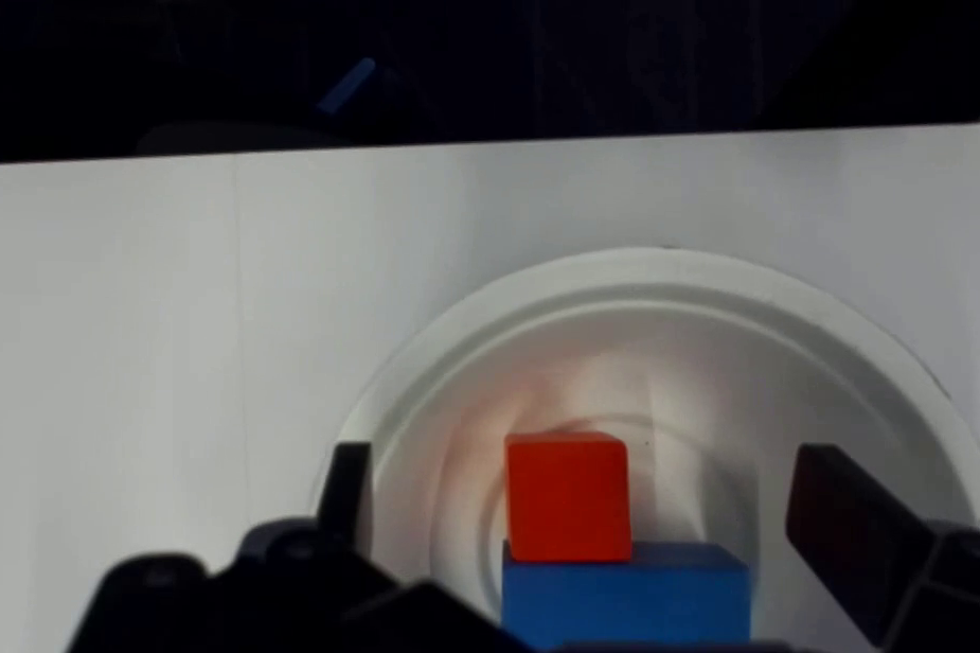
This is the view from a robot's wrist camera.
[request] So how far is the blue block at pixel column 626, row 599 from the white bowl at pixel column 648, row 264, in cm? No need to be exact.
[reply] ~8 cm
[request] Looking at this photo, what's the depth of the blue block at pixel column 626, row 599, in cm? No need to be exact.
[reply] ~19 cm
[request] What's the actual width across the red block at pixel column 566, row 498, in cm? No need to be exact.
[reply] ~3 cm
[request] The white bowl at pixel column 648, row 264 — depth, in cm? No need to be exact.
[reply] ~19 cm
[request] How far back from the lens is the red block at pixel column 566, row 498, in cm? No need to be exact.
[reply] ~20 cm
